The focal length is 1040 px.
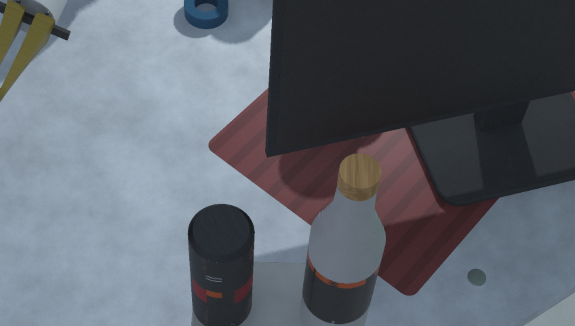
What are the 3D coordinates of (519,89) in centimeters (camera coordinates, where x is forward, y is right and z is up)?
(121.4, 27.1, 8.5)

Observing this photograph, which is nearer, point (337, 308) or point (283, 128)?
point (337, 308)

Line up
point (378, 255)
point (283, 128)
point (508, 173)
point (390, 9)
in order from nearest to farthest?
point (378, 255) → point (390, 9) → point (283, 128) → point (508, 173)

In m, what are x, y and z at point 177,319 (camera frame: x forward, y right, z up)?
(1.141, -0.120, -0.171)

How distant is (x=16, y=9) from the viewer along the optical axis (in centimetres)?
117.1

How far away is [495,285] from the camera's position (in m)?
1.182

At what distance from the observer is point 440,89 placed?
45.87 inches

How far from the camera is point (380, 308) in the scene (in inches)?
45.67

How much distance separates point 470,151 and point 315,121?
0.764 feet

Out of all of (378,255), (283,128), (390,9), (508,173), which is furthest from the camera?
(508,173)

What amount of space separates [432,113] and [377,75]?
0.401 ft

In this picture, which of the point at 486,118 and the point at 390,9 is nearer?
the point at 390,9

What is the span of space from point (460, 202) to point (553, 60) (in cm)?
19.6

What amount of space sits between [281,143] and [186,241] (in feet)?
0.523

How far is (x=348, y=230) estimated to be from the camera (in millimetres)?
779

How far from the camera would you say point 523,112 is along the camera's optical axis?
4.196ft

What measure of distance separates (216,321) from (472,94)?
0.456m

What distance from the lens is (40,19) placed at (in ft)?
3.859

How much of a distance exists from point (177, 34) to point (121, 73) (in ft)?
0.315

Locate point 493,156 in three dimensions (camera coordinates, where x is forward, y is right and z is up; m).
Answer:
(1.269, 0.252, 0.008)

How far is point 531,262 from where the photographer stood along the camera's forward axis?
1201 millimetres

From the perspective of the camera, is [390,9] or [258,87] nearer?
[390,9]

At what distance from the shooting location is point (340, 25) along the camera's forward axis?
1020 millimetres
